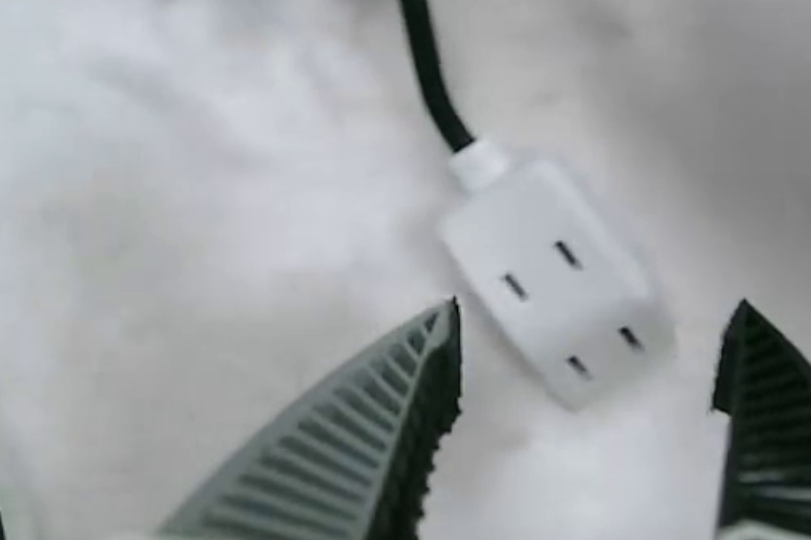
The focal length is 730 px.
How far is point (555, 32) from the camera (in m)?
0.137
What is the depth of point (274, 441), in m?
0.097
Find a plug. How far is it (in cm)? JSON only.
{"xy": [564, 289], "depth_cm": 14.6}
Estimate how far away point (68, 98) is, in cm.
15.1
